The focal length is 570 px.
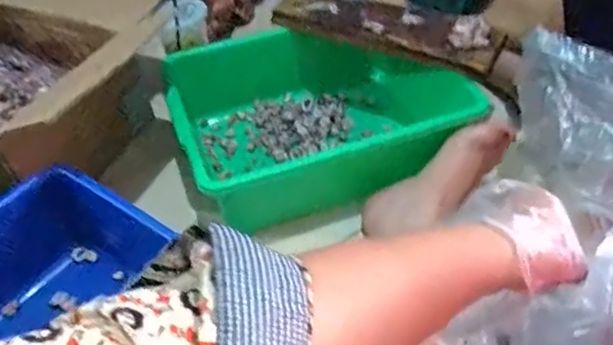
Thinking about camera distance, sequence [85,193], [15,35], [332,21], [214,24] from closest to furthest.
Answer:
[85,193] < [332,21] < [15,35] < [214,24]

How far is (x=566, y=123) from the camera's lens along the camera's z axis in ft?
2.062

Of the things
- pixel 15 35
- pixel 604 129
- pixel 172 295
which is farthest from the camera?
pixel 15 35

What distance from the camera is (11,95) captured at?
801 millimetres

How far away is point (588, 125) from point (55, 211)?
61.7cm

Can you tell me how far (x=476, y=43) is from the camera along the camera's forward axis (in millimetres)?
765

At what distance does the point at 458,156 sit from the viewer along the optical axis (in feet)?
2.388

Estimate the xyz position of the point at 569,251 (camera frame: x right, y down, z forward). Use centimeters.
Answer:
(17.6, 5.2, 38.4)

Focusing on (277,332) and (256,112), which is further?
(256,112)

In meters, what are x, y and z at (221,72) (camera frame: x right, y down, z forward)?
(-0.133, -0.155, 0.892)

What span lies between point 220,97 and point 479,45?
39.9 cm

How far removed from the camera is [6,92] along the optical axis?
0.801 metres

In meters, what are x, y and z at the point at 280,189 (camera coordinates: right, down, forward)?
(-0.032, 0.021, 0.694)

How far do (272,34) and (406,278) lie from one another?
65.0cm

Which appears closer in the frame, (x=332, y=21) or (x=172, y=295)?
(x=172, y=295)

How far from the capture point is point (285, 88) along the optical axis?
0.935 meters

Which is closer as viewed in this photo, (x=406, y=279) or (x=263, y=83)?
(x=406, y=279)

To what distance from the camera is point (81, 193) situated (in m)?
0.701

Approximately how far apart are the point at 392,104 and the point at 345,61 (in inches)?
4.04

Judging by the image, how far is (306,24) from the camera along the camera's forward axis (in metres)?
0.869

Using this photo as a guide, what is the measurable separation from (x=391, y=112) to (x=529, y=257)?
57.3 cm

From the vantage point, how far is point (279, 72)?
36.20 inches
